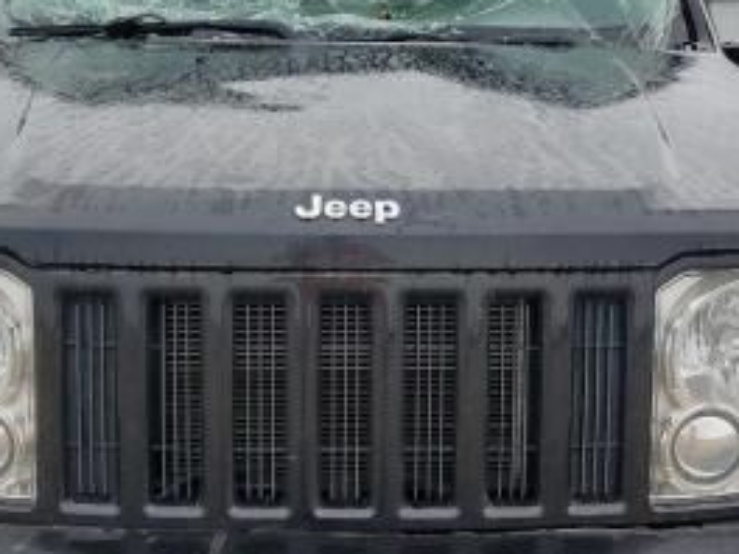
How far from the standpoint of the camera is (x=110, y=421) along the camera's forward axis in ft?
6.55

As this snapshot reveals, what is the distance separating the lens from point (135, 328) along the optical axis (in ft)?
6.43

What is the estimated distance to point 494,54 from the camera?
290 centimetres

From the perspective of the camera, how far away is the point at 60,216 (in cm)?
197

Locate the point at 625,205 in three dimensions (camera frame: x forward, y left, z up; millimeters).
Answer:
(2026, -382, 107)

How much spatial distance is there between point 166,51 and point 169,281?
1071mm

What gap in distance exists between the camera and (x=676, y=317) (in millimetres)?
2020

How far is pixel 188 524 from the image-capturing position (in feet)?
6.57

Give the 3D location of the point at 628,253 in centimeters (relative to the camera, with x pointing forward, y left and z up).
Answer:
(198, -38, 3)

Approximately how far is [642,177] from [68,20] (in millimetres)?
1598

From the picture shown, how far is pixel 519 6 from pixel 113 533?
1698 mm

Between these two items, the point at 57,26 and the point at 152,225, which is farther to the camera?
the point at 57,26

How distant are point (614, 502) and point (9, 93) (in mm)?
1366

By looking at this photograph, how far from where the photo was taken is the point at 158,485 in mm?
2022

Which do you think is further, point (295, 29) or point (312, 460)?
point (295, 29)

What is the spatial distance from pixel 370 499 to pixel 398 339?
25cm

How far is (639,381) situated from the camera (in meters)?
2.00

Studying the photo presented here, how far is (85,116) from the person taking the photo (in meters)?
2.39

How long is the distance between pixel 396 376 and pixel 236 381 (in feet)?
0.77

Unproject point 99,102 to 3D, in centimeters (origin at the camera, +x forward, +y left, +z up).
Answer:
(248, 50, 32)

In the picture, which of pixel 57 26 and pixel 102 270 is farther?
pixel 57 26
